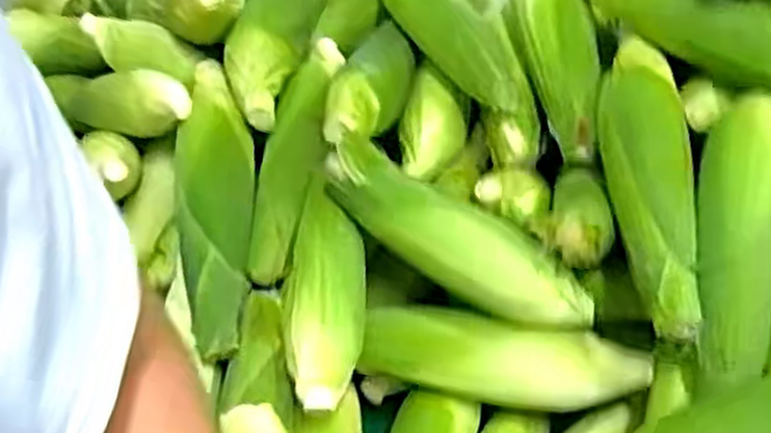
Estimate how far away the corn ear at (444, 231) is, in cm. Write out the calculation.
Edge pixels: (326, 169), (592, 324)
True size ≈ 23.2 cm
Apparent size = √((592 - 326)² + (324 - 169)²) = 308 px
Focal length ≈ 830 px
Depth = focal length · true size / apparent size = 830 · 23.2 / 308 = 62.5 cm
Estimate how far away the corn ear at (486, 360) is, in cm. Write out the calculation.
Edge pixels: (365, 337), (650, 384)
True size ≈ 22.0 cm
Apparent size = √((650 - 365)² + (384 - 337)²) = 289 px
Depth = focal length · true size / apparent size = 830 · 22.0 / 289 = 63.2 cm
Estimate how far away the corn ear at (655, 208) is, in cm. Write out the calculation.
Edge pixels: (629, 37), (679, 344)
True size ≈ 21.6 cm
Apparent size = √((679 - 629)² + (344 - 37)²) = 311 px
Depth = focal length · true size / apparent size = 830 · 21.6 / 311 = 57.6 cm
